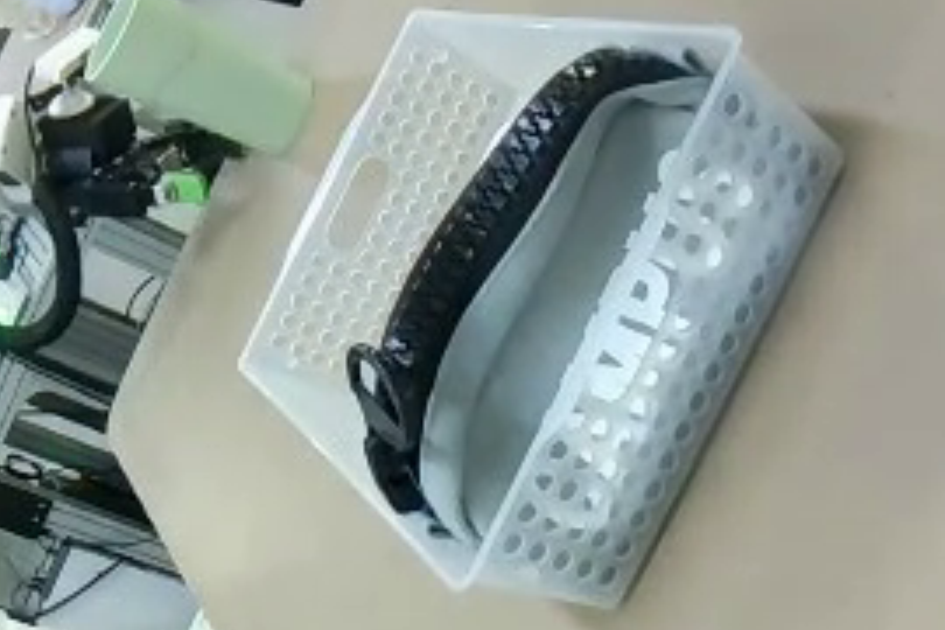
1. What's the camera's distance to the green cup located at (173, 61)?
892 mm.
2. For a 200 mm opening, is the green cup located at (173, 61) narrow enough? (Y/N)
Y.
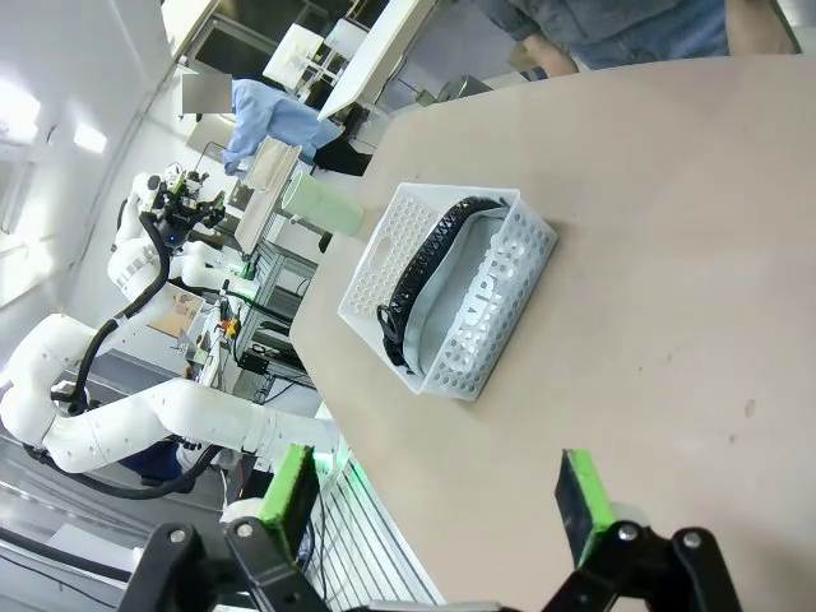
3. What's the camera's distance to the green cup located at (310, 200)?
888 mm.
